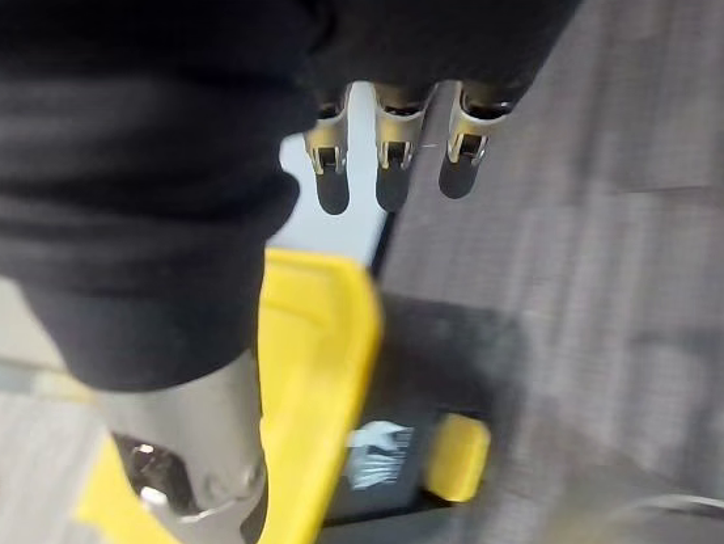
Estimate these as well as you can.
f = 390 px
Operator: I want to know how far point (635, 365) is from the camera. Measure in centimetres. No need to be exact.
Robot: Approximately 55 centimeters.
Operator: Distance of point (597, 226) relative to point (685, 193) in centimetres? No need to be exact.
Robot: approx 12 centimeters
Operator: Can you tell how far point (685, 193) is from the camera in centimetres? No need to be exact.
Robot: Point (685, 193) sits about 60 centimeters away.
Operator: Find the distance between point (622, 154) and the camera. Measure in centimetres. No need to be exact.
Robot: It's 68 centimeters away.
Operator: Please give distance of point (615, 281) from point (419, 81). Measure in centimetres. No need to be exact.
Robot: They're about 65 centimeters apart.
Operator: Say which is more distant from the camera: point (529, 518) or point (419, 81).
Robot: It's point (529, 518).
Operator: the camera and point (615, 281) less than 40 centimeters apart?
Robot: No.
